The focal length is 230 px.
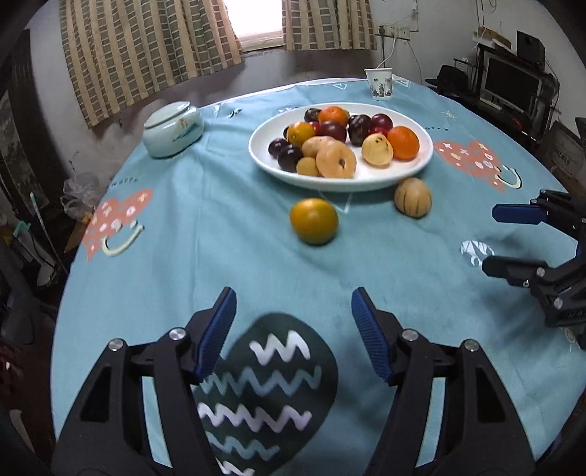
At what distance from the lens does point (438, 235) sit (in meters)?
0.189

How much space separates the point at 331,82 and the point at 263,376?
72.1 centimetres

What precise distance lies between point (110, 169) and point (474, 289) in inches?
61.43

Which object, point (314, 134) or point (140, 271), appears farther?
point (314, 134)

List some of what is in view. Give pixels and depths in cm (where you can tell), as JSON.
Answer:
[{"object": "pale lidded ceramic jar", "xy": [172, 129], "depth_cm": 34.6}, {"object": "monitor", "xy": [510, 84]}, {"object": "tan striped melon-like fruit", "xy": [413, 197], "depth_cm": 19.3}, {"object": "paper cup", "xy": [379, 84], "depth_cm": 42.9}, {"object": "white oval plate", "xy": [417, 167], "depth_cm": 20.4}]

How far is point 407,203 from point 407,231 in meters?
0.028

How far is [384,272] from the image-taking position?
0.173 m

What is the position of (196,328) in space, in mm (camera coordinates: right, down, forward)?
(-40, 40, 80)

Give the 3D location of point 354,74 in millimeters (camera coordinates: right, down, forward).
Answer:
(336, -858, 974)

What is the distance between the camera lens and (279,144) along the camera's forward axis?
11.16 inches

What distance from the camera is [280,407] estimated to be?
0.111 meters

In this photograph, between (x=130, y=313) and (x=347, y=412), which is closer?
(x=347, y=412)

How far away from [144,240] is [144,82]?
103.0 cm

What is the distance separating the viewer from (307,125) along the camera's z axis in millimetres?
275

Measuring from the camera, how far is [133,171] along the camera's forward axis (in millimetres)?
358

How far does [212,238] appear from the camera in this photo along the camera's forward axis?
0.219 meters

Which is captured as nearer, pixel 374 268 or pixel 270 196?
pixel 374 268

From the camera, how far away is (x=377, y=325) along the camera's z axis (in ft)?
0.275
